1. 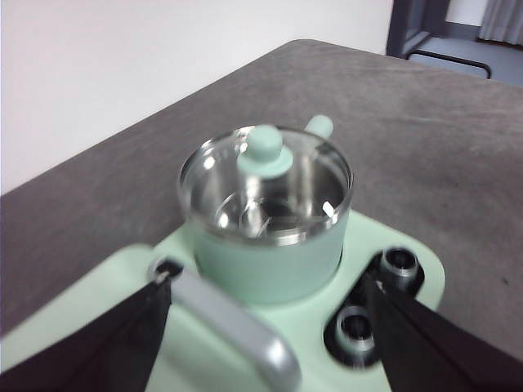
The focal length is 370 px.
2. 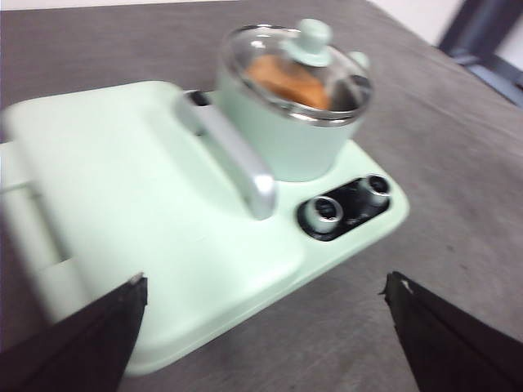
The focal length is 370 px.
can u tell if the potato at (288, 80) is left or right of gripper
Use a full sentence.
Compared with the jaws, the potato at (288, 80) is off to the right.

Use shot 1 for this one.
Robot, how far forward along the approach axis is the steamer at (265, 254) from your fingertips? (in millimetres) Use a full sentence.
Measured along the approach axis, the fingertips are short of the steamer at (265, 254) by 150 mm.

